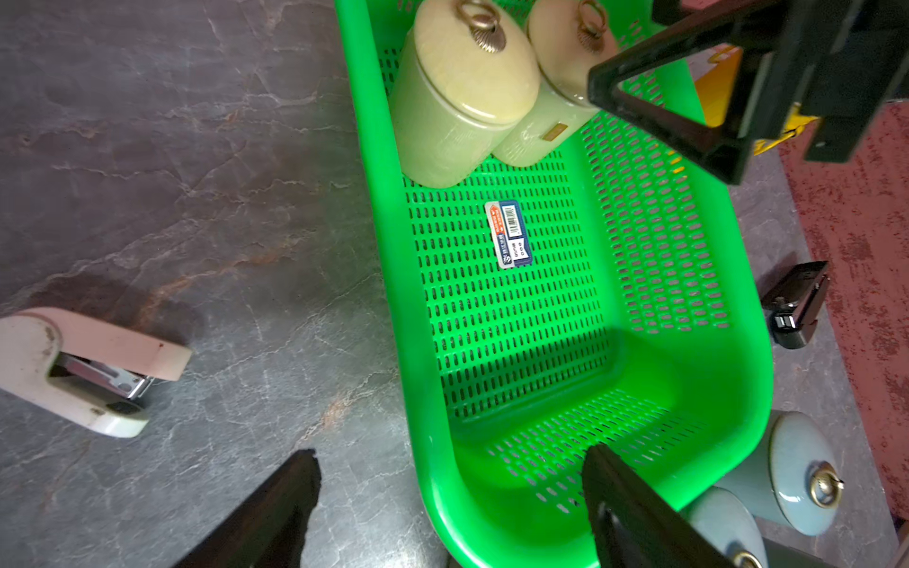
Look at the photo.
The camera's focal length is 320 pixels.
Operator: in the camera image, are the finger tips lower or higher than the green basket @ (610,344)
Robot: lower
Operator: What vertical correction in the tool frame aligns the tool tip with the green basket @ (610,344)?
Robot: 10 centimetres down
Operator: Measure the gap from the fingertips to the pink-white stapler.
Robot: roughly 18 centimetres
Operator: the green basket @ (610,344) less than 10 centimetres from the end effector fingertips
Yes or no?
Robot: no
